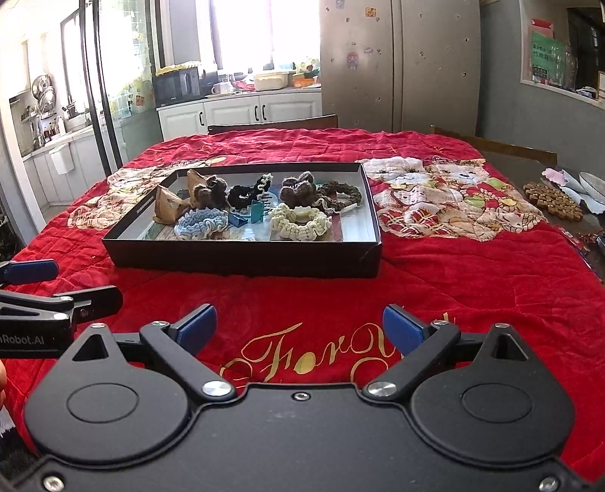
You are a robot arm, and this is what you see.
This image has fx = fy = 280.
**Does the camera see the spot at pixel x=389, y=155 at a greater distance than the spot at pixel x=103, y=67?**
no

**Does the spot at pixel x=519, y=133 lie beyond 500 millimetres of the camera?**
yes

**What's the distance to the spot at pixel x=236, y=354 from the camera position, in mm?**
Maybe 204 millimetres.

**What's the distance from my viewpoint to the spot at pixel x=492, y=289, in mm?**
236 millimetres from the camera.

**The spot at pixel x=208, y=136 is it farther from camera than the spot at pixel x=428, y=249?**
yes

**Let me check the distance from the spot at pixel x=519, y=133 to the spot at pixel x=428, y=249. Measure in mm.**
1222 millimetres or so.

